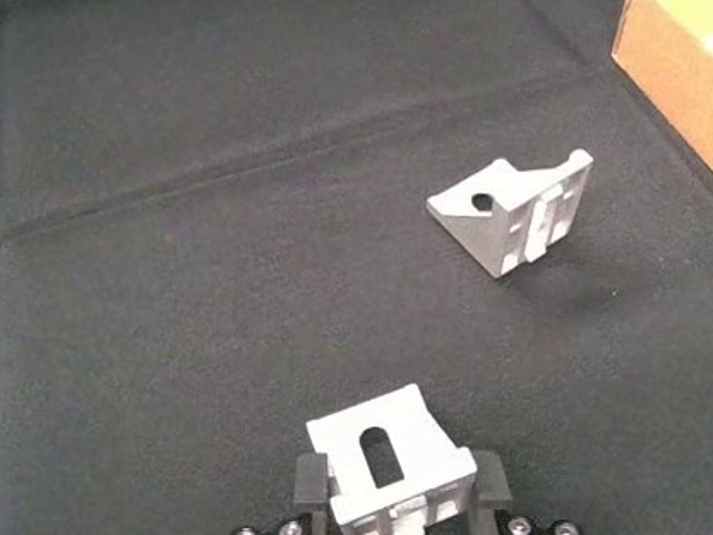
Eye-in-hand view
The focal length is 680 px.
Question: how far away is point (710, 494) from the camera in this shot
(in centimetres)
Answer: I'd estimate 19.3 cm.

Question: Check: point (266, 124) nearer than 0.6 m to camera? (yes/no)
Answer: Yes

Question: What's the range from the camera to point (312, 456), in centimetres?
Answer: 15.6 cm.

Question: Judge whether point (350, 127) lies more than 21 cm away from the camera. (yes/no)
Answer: Yes

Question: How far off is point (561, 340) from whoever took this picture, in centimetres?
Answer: That's 22.1 cm.

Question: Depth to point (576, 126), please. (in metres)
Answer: I'd say 0.272 m.

